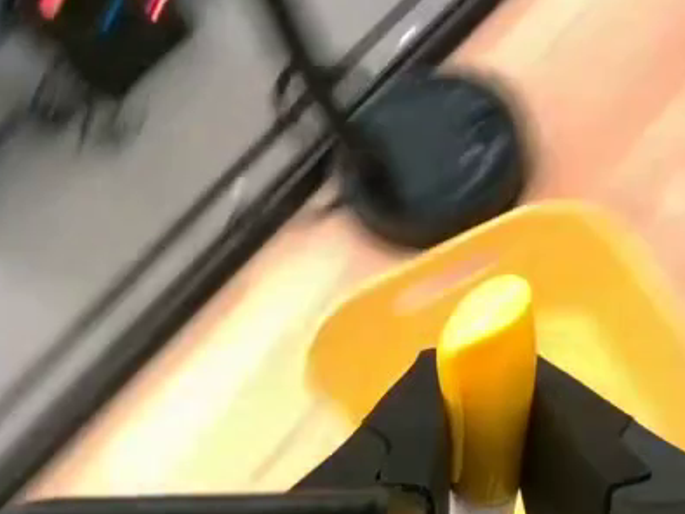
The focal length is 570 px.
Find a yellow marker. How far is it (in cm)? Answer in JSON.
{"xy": [487, 342], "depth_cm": 7.8}
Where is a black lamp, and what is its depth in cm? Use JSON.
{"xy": [433, 171], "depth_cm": 32.9}
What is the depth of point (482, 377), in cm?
7.9
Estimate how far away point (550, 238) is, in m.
0.246
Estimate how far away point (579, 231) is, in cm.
23.8
